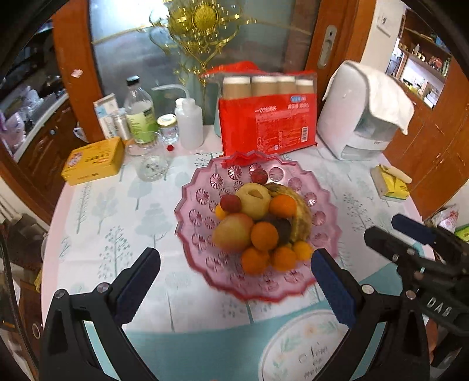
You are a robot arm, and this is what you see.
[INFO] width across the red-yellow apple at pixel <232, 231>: 0.053 m
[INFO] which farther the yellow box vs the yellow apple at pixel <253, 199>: The yellow box
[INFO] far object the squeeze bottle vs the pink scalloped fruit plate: The squeeze bottle
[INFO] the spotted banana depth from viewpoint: 0.298 m
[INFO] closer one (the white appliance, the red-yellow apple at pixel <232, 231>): The red-yellow apple
